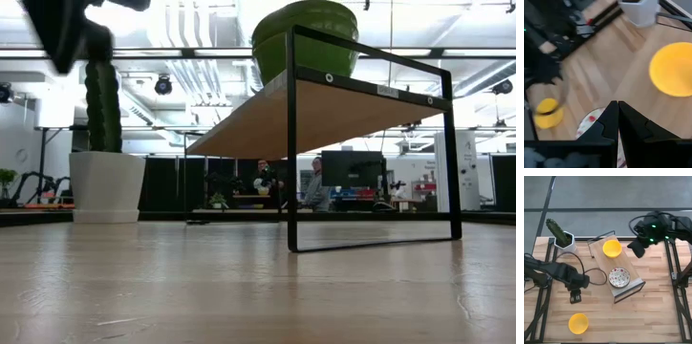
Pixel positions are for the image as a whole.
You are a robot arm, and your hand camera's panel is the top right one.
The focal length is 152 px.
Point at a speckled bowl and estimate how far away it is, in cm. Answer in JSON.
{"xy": [589, 120], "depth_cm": 32.1}
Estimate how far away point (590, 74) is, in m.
0.631
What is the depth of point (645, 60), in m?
0.402
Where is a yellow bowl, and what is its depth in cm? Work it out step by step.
Location: (682, 69)
Edge pixels: (681, 42), (681, 96)
Span in the image = 96 − 42 = 54 px
Actual span ≈ 11.5 cm
Distance from the camera = focal length × actual span ÷ span in the image = 152 × 11.5 ÷ 54 = 32.4 cm
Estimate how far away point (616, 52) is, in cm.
61.9
